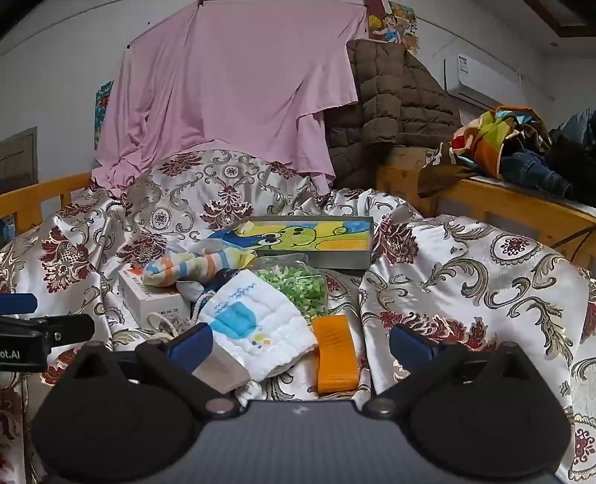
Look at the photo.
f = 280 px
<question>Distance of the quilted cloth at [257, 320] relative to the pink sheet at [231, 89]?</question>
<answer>1188 millimeters</answer>
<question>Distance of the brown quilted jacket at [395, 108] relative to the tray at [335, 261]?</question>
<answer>621 millimeters</answer>
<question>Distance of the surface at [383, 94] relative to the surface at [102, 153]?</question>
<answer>1246 millimeters</answer>
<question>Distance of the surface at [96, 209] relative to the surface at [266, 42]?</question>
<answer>1110 millimeters</answer>
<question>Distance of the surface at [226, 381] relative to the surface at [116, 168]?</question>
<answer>1035 millimeters</answer>
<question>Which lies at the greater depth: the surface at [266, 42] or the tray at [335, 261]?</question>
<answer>The surface at [266, 42]</answer>
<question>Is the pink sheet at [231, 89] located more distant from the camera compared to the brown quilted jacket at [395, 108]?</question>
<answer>Yes</answer>
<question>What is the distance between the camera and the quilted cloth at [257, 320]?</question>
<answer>285 millimeters</answer>
